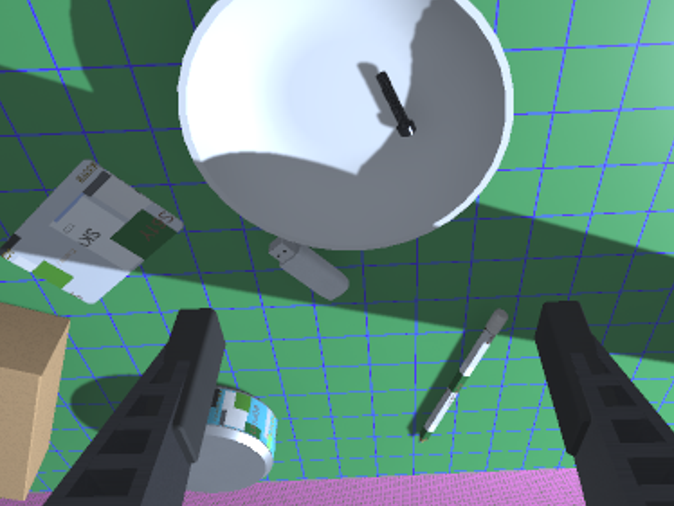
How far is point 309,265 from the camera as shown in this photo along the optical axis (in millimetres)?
287

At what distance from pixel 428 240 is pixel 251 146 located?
0.340 ft

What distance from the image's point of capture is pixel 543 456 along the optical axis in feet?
1.434

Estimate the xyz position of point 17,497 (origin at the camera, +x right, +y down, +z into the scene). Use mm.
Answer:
(-212, 163, 400)

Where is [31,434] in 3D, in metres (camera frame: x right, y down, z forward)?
(-0.176, 0.105, 0.345)

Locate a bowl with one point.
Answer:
(325, 107)

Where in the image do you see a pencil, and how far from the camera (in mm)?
[464,371], 352 mm

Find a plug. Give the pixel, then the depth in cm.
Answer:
(309, 269), 28.9 cm

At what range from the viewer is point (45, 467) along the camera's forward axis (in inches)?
17.87

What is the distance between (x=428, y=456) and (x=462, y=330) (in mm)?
151

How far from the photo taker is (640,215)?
27.2 cm

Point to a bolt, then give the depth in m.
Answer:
(395, 105), 0.226 m

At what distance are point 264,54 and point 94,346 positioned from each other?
0.223 metres

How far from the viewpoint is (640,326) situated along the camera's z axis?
0.330 meters

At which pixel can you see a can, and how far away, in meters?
(235, 443), 0.359 meters

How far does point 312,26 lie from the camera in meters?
0.211

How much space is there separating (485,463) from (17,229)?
364 mm

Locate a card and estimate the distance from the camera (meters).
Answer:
(91, 233), 0.290 meters

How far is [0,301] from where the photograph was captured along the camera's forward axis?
0.327 metres

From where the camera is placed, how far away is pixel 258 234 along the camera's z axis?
0.289 metres
